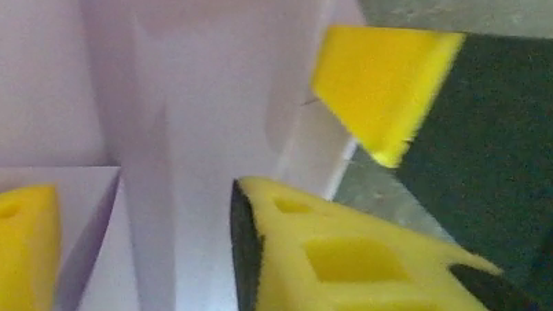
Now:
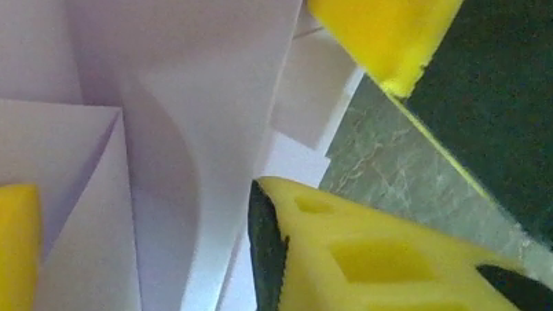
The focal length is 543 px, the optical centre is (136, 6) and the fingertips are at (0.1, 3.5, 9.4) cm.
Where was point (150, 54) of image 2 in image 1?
[168, 122]
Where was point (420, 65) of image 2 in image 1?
[406, 140]
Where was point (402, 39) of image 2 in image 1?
[390, 115]
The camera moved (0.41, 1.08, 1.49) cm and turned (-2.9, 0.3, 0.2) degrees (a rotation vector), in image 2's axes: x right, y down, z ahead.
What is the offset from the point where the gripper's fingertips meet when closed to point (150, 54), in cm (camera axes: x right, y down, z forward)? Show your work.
Same point in image 1: (168, 122)
Lens distortion: small
Corrected for the turn = (168, 122) rotated by (2.9, -0.3, -0.2) degrees = (165, 93)
Shift in y = 93 − 54 = 39 px
Pixels from centre = 93 − 6 = 87 px
Depth = (focal length × move down − pixels from centre × move ahead) / shift = (543 × 1.08 − 87 × 1.49) / 39 = (586.44 − 129.63) / 39 = 456.81 / 39 = 11.7 cm
Right of the camera = (x − centre x) × depth / focal length = (150 − 136) × 11.7 / 543 = 0.3 cm
Down from the camera = (y − centre y) × depth / focal length = (54 − 6) × 11.7 / 543 = 1.0 cm
Offset = (right, down, depth) − fingertips = (0.3, 1.0, 11.7) − (0.1, 3.5, 9.4) = (0.2, -2.5, 2.3) cm
Would the fingertips close on that exact spot? no
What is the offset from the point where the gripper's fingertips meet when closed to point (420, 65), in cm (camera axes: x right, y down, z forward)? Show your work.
Same point in image 1: (406, 140)
Lens distortion: small
Corrected for the turn = (406, 140) rotated by (2.9, -0.3, -0.2) degrees = (400, 110)
Shift in y = 110 − 65 = 45 px
Pixels from centre = 110 − 6 = 104 px
Depth = (focal length × move down − pixels from centre × move ahead) / shift = (543 × 1.08 − 104 × 1.49) / 45 = (586.44 − 154.96) / 45 = 431.48 / 45 = 9.6 cm
Right of the camera = (x − centre x) × depth / focal length = (420 − 136) × 9.6 / 543 = 5.0 cm
Down from the camera = (y − centre y) × depth / focal length = (65 − 6) × 9.6 / 543 = 1.0 cm
Offset = (right, down, depth) − fingertips = (5.0, 1.0, 9.6) − (0.1, 3.5, 9.4) = (4.9, -2.5, 0.2) cm
Would the fingertips close on that exact spot? no
